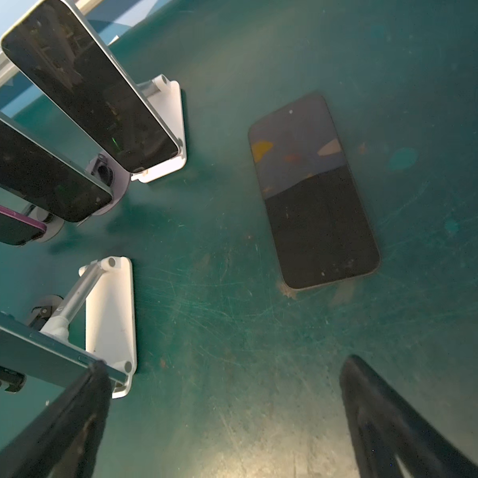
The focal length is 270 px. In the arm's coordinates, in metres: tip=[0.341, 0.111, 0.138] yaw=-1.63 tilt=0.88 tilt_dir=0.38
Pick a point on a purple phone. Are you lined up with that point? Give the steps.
Purple phone: pixel (4, 224)
Where the gripper would land, going straight down: (294, 339)
Gap right in the picture ~ -0.310 m
Gap up in the picture ~ 0.109 m
Picture right, in the arm's axes = (cos(yaw), sin(yaw)) = (cos(-1.63), sin(-1.63)) = (-0.059, -0.998)
Picture up, in the arm's axes = (-sin(yaw), cos(yaw)) = (0.998, -0.059)
Move = gap right * picture right + gap up * picture up = -0.310 * (-0.059, -0.998) + 0.109 * (0.998, -0.059) = (0.127, 0.303) m
New position = tip + move = (0.341, 0.111) + (0.127, 0.303) = (0.468, 0.414) m
Length of the move = sqrt(0.127**2 + 0.303**2) = 0.329 m
Lined up (within 0.02 m)? 0.329 >= 0.02, so no
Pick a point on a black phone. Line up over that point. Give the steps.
Black phone: pixel (51, 45)
Where the gripper would land, going straight down: (294, 339)
Gap right in the picture ~ -0.130 m
Gap up in the picture ~ 0.194 m
Picture right, in the arm's axes = (cos(yaw), sin(yaw)) = (cos(-1.63), sin(-1.63)) = (-0.059, -0.998)
Picture up, in the arm's axes = (-sin(yaw), cos(yaw)) = (0.998, -0.059)
Move = gap right * picture right + gap up * picture up = -0.130 * (-0.059, -0.998) + 0.194 * (0.998, -0.059) = (0.201, 0.118) m
New position = tip + move = (0.341, 0.111) + (0.201, 0.118) = (0.542, 0.229) m
Length of the move = sqrt(0.201**2 + 0.118**2) = 0.233 m
Lined up before moving (within 0.02 m)? 0.233 >= 0.02, so no
